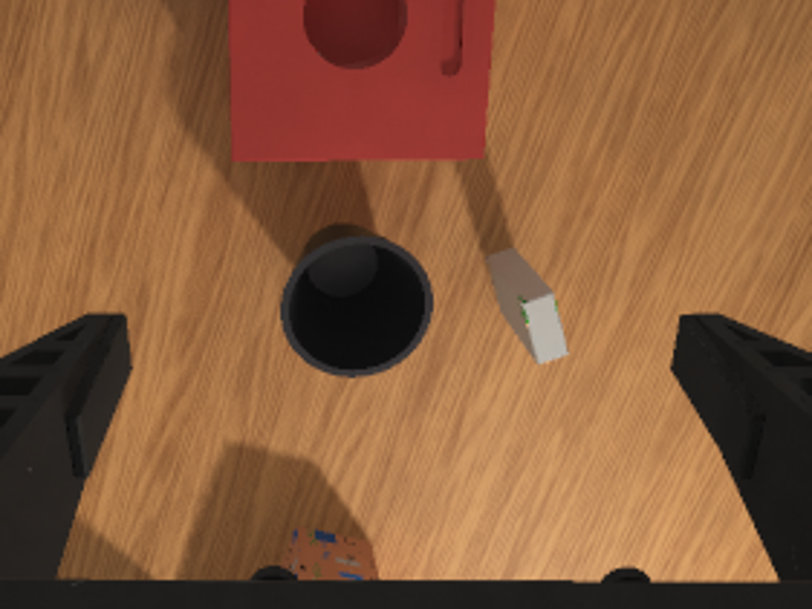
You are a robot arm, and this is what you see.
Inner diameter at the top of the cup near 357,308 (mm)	62
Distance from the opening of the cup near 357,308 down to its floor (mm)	56
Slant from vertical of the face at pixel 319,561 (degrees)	0
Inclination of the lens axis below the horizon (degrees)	64
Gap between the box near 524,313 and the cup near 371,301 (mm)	41
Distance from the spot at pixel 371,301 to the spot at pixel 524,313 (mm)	80
